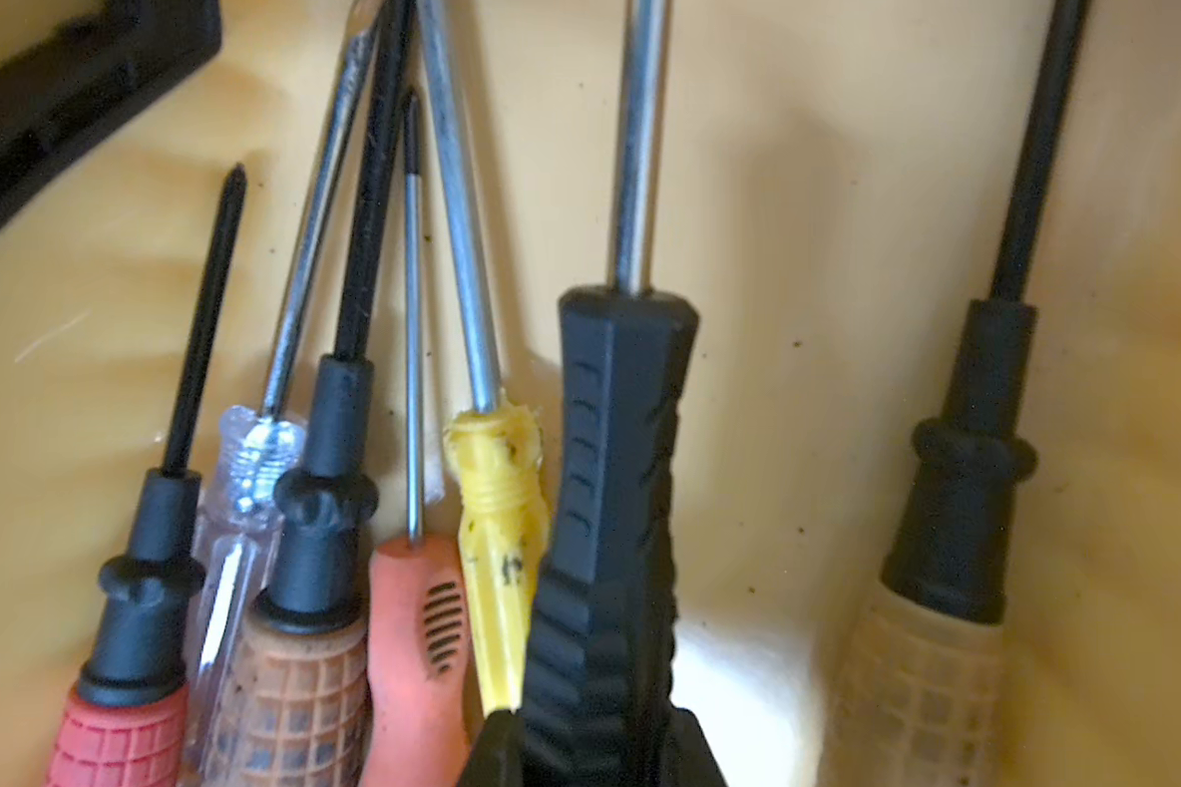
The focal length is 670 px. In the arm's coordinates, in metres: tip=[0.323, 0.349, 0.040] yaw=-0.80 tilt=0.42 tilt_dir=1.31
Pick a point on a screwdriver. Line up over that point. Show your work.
Screwdriver: at (905, 775)
Going straight down, the gripper lands at: (601, 643)
Error right in the image ≈ 0.047 m
Error up in the image ≈ -0.005 m
Image right, in the arm's axes = (cos(yaw), sin(yaw)) = (cos(-0.80), sin(-0.80)) = (0.697, -0.717)
Image up, in the arm's axes = (-sin(yaw), cos(yaw)) = (0.717, 0.697)
Move = error right · image right + error up · image up = 0.047 · (0.697, -0.717) + (-0.005) · (0.717, 0.697) = (0.029, -0.037) m
Target = tip + move = (0.323, 0.349) + (0.029, -0.037) = (0.352, 0.312) m
Length of the move = √(0.029² + (-0.037)²) = 0.047 m
Lined up to begin with (within 0.02 m)? 0.047 ≥ 0.02, so no
